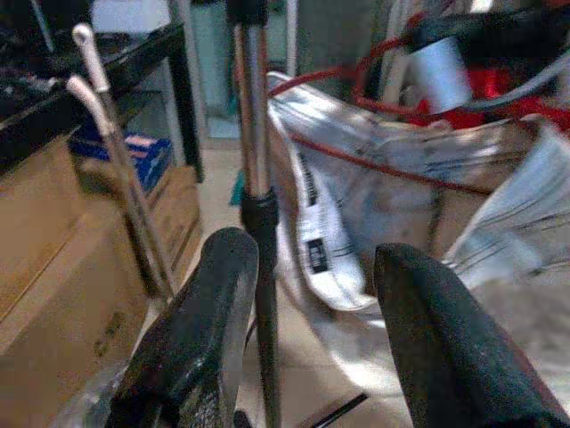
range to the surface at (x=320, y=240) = 379 millimeters
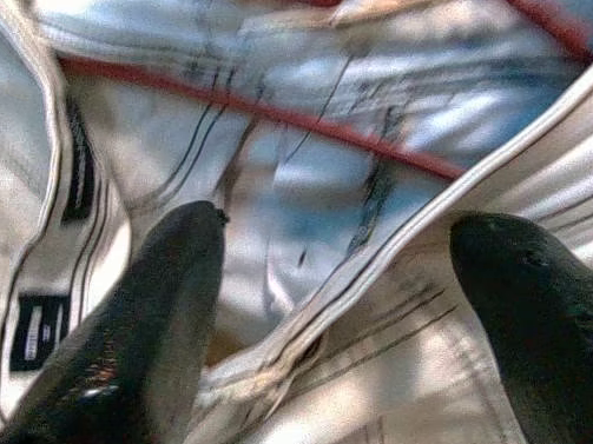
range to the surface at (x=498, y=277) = 84 millimeters
